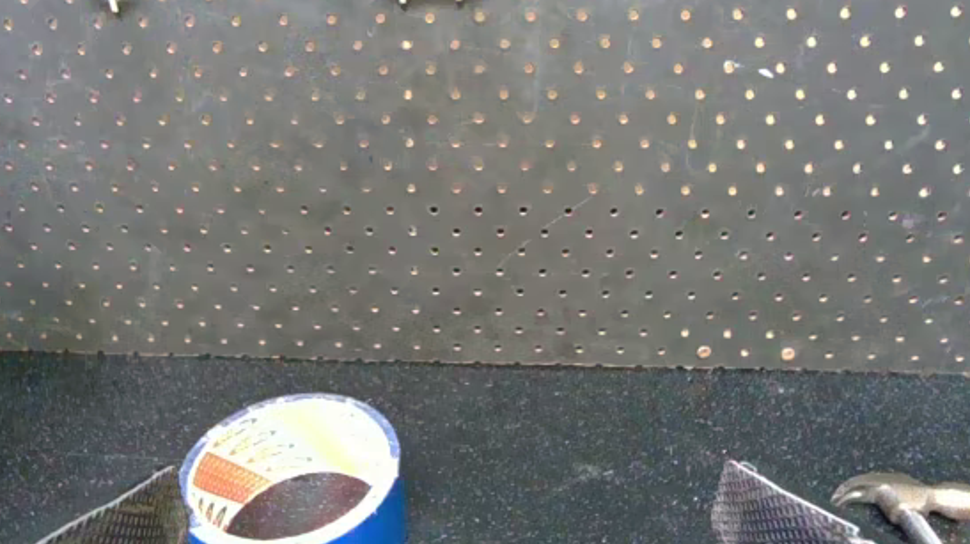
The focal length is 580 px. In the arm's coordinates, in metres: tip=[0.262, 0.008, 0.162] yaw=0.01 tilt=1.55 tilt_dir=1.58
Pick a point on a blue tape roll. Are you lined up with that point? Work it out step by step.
Blue tape roll: pixel (295, 495)
Spot straight below the gripper: below the picture
Offset right in the picture ≈ -0.083 m
Offset up in the picture ≈ 0.130 m
Picture right, in the arm's axes = (cos(yaw), sin(yaw)) = (cos(0.01), sin(0.01)) = (1.000, 0.010)
Picture up, in the arm's axes = (-sin(yaw), cos(yaw)) = (-0.010, 1.000)
Move = offset right · picture right + offset up · picture up = -0.083 · (1.000, 0.010) + 0.130 · (-0.010, 1.000) = (-0.084, 0.129) m
Target = tip + move = (0.262, 0.008) + (-0.084, 0.129) = (0.178, 0.137) m
Length of the move = √((-0.084)² + 0.129²) = 0.154 m
Lined up (within 0.02 m)? 0.154 ≥ 0.02, so no
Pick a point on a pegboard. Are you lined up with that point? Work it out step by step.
Pegboard: pixel (472, 181)
Spot straight below the gripper: below the picture
Offset right in the picture ≈ 0.007 m
Offset up in the picture ≈ 0.248 m
Picture right, in the arm's axes = (cos(yaw), sin(yaw)) = (cos(0.01), sin(0.01)) = (1.000, 0.010)
Picture up, in the arm's axes = (-sin(yaw), cos(yaw)) = (-0.010, 1.000)
Move = offset right · picture right + offset up · picture up = 0.007 · (1.000, 0.010) + 0.248 · (-0.010, 1.000) = (0.005, 0.248) m
Target = tip + move = (0.262, 0.008) + (0.005, 0.248) = (0.267, 0.256) m
Length of the move = √(0.005² + 0.248²) = 0.248 m
Lined up (within 0.02 m)? 0.248 ≥ 0.02, so no
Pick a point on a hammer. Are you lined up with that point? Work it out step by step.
Hammer: pixel (905, 498)
Spot straight below the gripper: below the picture
Offset right in the picture ≈ 0.205 m
Offset up in the picture ≈ 0.116 m
Picture right, in the arm's axes = (cos(yaw), sin(yaw)) = (cos(0.01), sin(0.01)) = (1.000, 0.010)
Picture up, in the arm's axes = (-sin(yaw), cos(yaw)) = (-0.010, 1.000)
Move = offset right · picture right + offset up · picture up = 0.205 · (1.000, 0.010) + 0.116 · (-0.010, 1.000) = (0.204, 0.118) m
Target = tip + move = (0.262, 0.008) + (0.204, 0.118) = (0.466, 0.126) m
Length of the move = √(0.204² + 0.118²) = 0.236 m
Lined up (within 0.02 m)? 0.236 ≥ 0.02, so no
